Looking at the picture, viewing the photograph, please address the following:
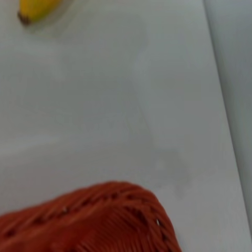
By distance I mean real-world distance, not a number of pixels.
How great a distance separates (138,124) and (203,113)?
0.308 feet

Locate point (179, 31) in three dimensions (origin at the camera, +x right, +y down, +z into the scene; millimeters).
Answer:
(67, -118, 400)

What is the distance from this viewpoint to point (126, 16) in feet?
1.191

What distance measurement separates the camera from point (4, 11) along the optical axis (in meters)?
0.288

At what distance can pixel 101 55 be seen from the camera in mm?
329

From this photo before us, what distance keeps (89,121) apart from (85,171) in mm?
49

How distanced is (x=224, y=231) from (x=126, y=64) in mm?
210

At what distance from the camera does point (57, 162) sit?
0.277 m

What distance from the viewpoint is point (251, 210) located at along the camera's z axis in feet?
1.197

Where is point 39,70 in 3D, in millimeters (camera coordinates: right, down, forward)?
(-79, -51, 290)

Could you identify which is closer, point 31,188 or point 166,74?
point 31,188

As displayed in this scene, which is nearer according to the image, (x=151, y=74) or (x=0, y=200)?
(x=0, y=200)

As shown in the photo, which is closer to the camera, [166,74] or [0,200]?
[0,200]

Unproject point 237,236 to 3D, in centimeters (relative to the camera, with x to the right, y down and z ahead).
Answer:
(12.3, 12.2, 35.6)

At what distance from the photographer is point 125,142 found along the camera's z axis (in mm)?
316

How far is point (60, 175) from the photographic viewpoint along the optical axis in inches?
10.82

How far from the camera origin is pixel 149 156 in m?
0.326

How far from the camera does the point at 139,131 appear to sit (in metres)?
0.329

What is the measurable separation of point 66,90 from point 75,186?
0.090 metres

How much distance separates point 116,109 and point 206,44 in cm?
16.6

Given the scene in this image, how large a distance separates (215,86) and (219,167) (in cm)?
10.1
